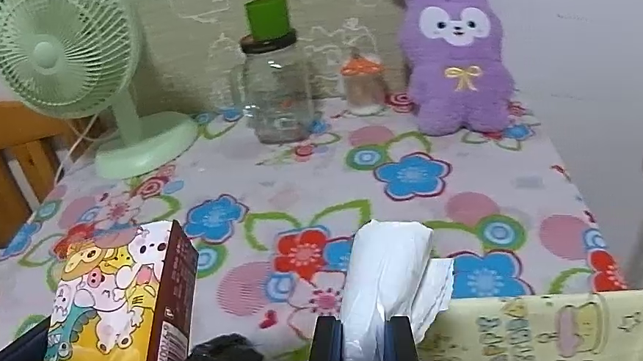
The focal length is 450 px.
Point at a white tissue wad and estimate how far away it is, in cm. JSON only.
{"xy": [393, 279], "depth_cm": 13.3}
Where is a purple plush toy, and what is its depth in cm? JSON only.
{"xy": [451, 34], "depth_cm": 52.4}
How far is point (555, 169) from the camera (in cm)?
47.7
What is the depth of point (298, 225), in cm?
44.5
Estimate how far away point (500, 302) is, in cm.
22.1
